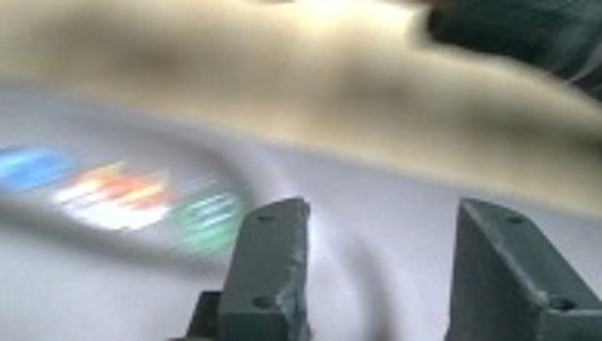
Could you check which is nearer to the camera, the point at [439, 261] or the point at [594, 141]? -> Of the point at [594, 141] and the point at [439, 261], the one nearer the lens is the point at [439, 261].
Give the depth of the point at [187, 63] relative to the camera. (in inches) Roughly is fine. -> The distance between the camera and the point at [187, 63] comes out to 10 in.
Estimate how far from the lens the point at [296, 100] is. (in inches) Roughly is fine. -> The estimated depth of the point at [296, 100] from the camera is 10 in.
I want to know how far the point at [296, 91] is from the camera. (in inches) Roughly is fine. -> In camera coordinates, the point at [296, 91] has a depth of 10 in.
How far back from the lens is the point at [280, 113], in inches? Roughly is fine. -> Measured from the camera, the point at [280, 113] is 10 in away.
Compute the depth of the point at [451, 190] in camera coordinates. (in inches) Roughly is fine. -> The z-distance from the camera to the point at [451, 190] is 9 in.
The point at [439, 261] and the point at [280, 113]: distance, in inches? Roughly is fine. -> In the real scene, the point at [439, 261] and the point at [280, 113] are separated by 3 in, point to point.
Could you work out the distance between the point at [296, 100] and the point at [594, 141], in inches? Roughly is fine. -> The distance separating the point at [296, 100] and the point at [594, 141] is roughly 5 in.
